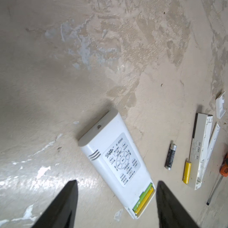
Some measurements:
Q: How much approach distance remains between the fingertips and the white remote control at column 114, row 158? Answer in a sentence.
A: Ignoring sideways offset, the white remote control at column 114, row 158 is ahead of the fingertips along the gripper's axis by 0.060 m.
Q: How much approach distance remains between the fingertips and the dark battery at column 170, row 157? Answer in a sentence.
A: Ignoring sideways offset, the dark battery at column 170, row 157 is ahead of the fingertips along the gripper's axis by 0.128 m.
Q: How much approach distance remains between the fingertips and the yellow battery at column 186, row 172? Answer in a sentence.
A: Ignoring sideways offset, the yellow battery at column 186, row 172 is ahead of the fingertips along the gripper's axis by 0.150 m.
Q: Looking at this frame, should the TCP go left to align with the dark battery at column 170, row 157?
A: no
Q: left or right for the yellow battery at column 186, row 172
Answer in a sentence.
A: Horizontally, the yellow battery at column 186, row 172 is offset from the gripper to the right.
